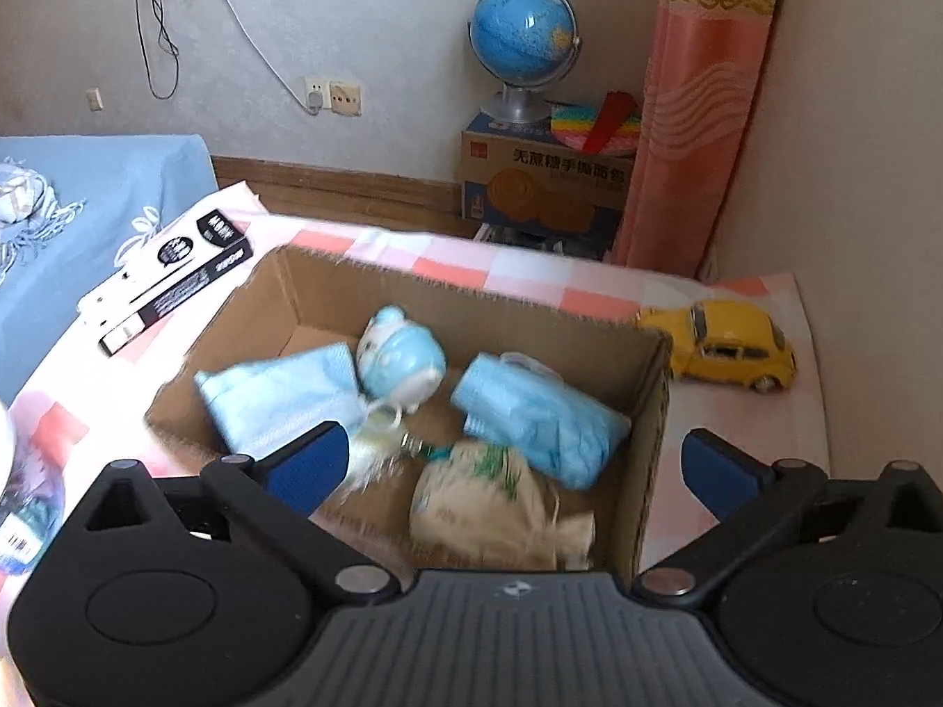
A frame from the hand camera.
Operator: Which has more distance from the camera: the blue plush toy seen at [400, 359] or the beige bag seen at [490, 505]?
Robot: blue plush toy
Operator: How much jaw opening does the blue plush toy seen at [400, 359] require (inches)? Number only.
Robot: 2.0
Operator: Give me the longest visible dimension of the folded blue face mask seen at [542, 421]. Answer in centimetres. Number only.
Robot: 8.5
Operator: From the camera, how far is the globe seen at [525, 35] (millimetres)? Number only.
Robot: 820
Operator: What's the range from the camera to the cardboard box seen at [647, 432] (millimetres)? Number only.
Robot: 228
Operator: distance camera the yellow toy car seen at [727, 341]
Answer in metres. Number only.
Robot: 0.295
